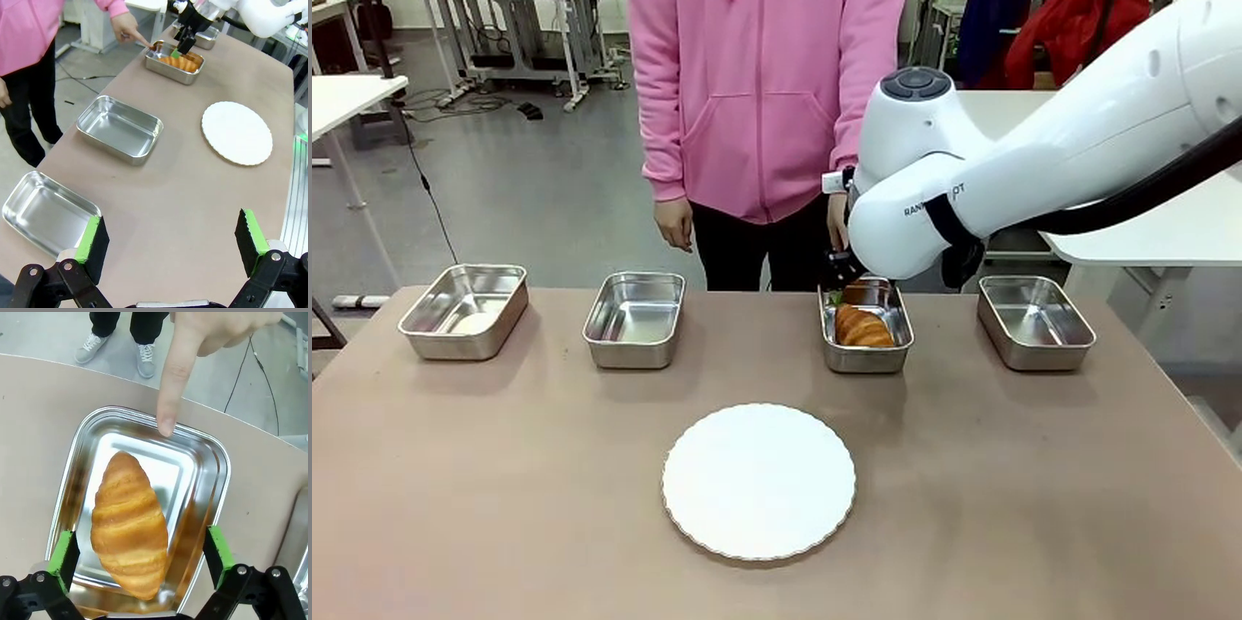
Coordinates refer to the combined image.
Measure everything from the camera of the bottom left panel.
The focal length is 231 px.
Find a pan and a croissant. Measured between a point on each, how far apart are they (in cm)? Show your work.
Pan: at (216, 466), depth ≈ 19.1 cm
Croissant: at (129, 524), depth ≈ 18.5 cm
Difference across the image ≈ 8.9 cm
Depth difference = 19.1 − 18.5 = 0.6 cm
Distance = √(difference across the image² + depth difference²) = √(8.9² + 0.6²) = 8.9 cm
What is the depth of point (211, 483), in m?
0.197
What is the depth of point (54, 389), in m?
0.215
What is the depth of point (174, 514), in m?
0.232
